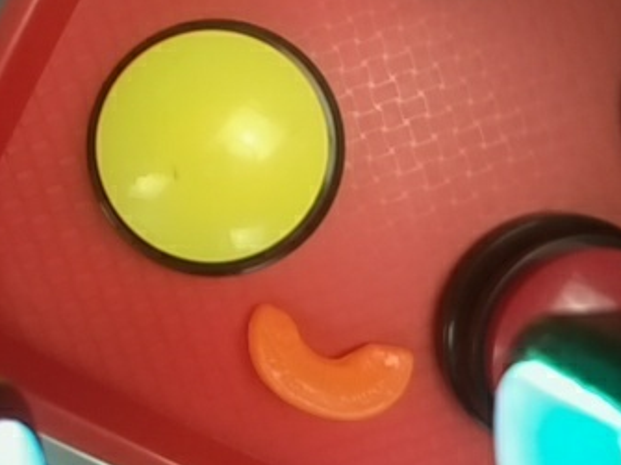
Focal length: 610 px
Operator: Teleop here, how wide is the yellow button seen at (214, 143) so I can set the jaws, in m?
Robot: 0.076 metres
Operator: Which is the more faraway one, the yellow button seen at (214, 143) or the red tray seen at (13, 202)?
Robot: the red tray
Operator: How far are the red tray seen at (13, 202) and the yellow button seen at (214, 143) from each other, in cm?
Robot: 8.3 centimetres
